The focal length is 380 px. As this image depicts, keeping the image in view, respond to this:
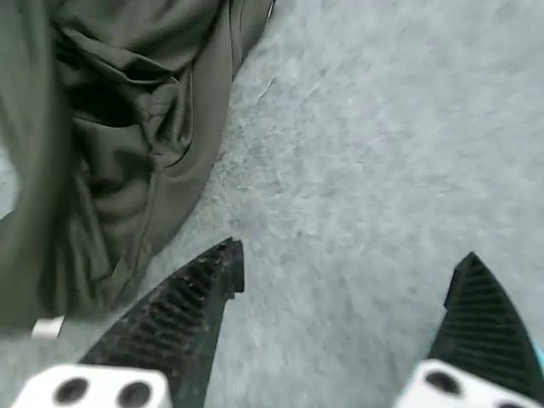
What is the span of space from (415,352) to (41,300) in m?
0.252

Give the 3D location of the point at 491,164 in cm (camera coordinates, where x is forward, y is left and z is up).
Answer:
(29.1, -16.8, 2.6)

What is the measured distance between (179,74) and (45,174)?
101 millimetres

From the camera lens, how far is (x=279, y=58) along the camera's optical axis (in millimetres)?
265

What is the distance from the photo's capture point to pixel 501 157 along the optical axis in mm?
292

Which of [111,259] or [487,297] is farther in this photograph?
[111,259]

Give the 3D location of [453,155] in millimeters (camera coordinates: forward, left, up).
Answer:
(285, -137, 33)

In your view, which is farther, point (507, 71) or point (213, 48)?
point (507, 71)

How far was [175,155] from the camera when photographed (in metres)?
0.246

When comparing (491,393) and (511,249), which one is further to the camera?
(511,249)

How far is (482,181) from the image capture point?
0.289 m

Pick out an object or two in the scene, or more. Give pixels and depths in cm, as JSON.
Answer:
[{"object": "olive shirt", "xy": [111, 144], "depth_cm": 23.9}]

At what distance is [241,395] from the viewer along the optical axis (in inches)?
10.21

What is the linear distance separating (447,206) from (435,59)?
0.353 ft

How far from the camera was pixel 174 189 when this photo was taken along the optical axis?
246 mm

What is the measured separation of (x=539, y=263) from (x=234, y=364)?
9.56 inches

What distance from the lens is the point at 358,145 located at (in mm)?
273

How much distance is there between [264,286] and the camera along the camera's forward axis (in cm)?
26.2
